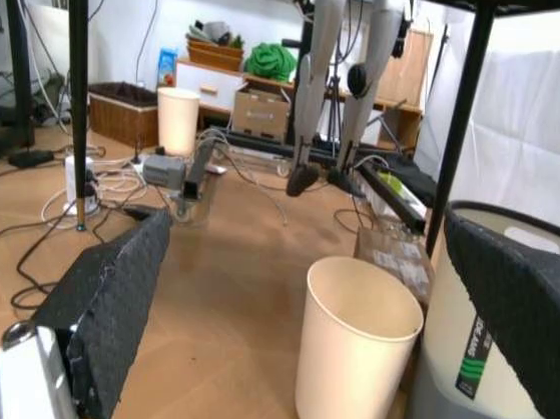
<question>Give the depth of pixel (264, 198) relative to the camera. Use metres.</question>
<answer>1.68 m</answer>
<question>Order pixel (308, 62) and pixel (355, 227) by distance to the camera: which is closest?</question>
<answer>pixel (308, 62)</answer>
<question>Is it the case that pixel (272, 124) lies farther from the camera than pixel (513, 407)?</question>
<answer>yes</answer>
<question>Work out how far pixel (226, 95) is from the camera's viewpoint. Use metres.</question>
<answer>2.23 m</answer>
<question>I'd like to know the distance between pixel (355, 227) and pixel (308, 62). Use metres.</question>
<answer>0.71 m</answer>
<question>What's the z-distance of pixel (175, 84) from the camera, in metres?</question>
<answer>2.22 m</answer>
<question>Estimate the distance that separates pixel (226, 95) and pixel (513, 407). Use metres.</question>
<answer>2.06 m</answer>
